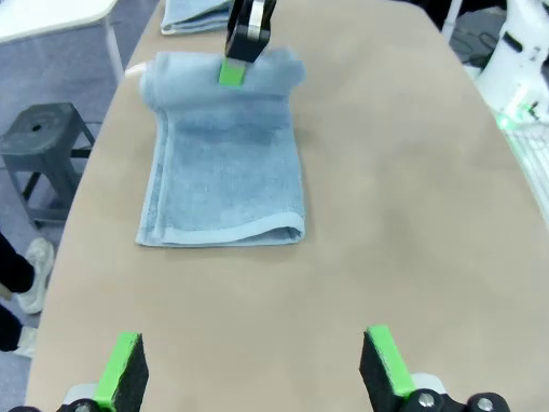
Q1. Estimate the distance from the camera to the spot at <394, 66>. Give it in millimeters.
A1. 620 mm

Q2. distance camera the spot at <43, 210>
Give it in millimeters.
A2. 1363 mm

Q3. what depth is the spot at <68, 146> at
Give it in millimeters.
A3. 1223 mm

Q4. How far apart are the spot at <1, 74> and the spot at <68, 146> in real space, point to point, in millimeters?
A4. 1673 mm

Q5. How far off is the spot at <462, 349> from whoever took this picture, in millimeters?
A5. 334 mm

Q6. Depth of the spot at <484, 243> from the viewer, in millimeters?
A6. 411 mm

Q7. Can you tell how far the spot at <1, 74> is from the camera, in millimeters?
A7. 2162 mm

